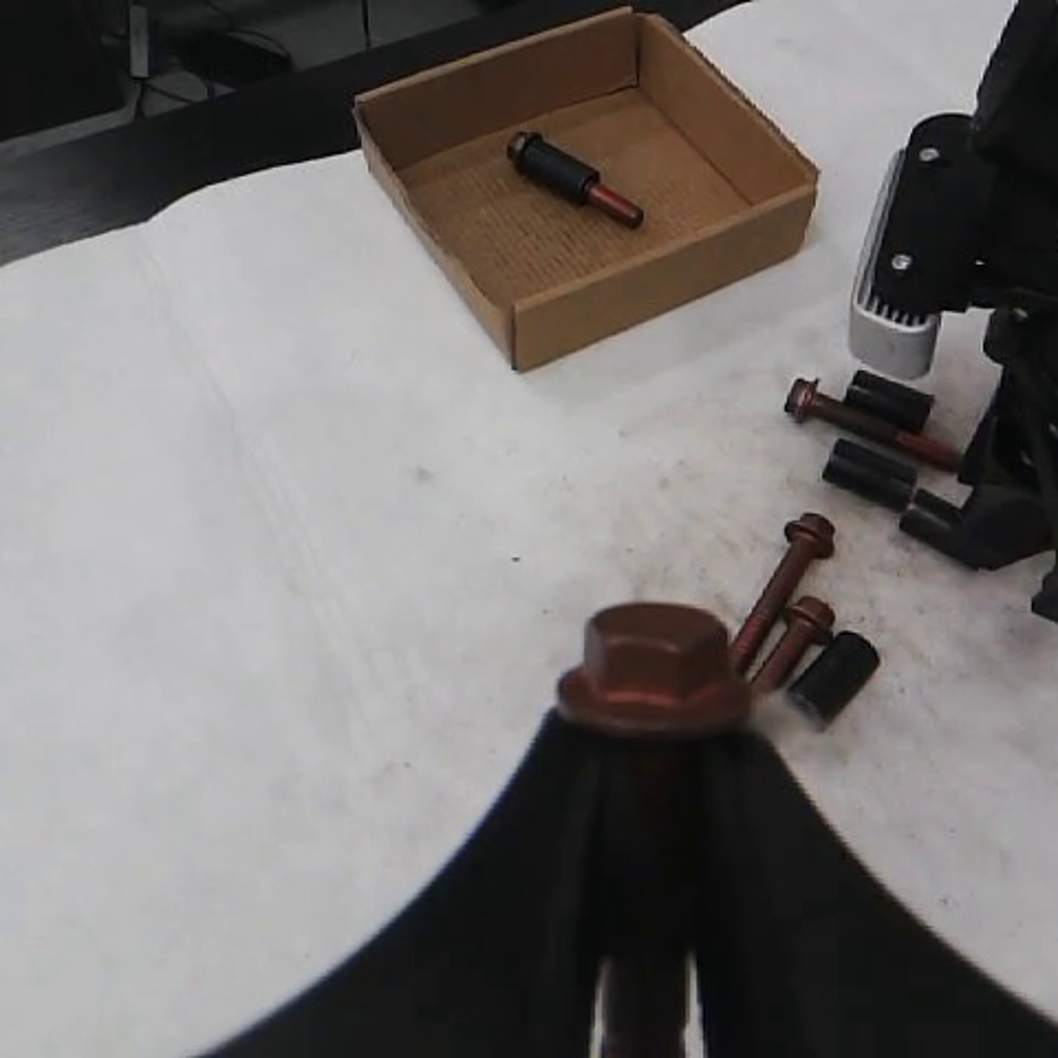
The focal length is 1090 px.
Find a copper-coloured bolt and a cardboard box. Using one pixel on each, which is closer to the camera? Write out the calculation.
Copper-coloured bolt: at (805, 402), depth: about 44.3 cm
Cardboard box: at (613, 87), depth: about 57.2 cm
Compare the depths: 44.3 < 57.2
Closer to the camera: copper-coloured bolt
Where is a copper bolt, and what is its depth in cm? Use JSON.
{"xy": [810, 534], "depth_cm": 40.7}
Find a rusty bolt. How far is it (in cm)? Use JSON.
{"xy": [657, 673], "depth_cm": 10.6}
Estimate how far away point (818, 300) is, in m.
0.49
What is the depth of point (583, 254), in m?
0.50
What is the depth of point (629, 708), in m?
0.10
